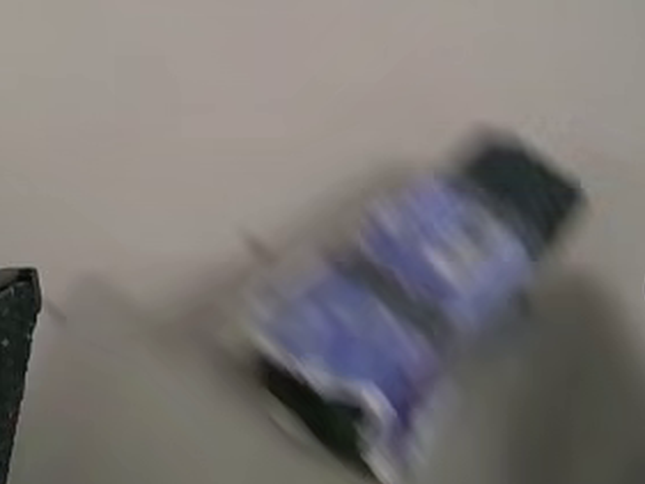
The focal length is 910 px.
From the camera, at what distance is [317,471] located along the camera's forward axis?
96mm

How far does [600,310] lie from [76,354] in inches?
2.36

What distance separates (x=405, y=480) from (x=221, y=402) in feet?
0.070

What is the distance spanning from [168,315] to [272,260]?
0.014 metres

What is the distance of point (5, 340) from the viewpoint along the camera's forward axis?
0.285ft

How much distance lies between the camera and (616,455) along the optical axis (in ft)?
0.324

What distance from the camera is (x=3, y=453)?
8.5cm

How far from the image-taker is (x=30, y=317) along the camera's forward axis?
0.288 ft

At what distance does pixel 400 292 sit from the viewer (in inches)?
3.78

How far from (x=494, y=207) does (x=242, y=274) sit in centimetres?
3.0

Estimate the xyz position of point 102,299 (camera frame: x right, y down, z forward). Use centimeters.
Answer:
(-2.6, 0.7, 10.5)

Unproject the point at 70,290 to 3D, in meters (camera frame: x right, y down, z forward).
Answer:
(-0.030, 0.006, 0.105)

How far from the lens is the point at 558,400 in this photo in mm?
102

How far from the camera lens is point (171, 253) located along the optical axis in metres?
0.108

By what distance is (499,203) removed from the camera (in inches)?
4.05

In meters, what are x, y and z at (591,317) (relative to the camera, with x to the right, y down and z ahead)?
(0.031, 0.009, 0.106)
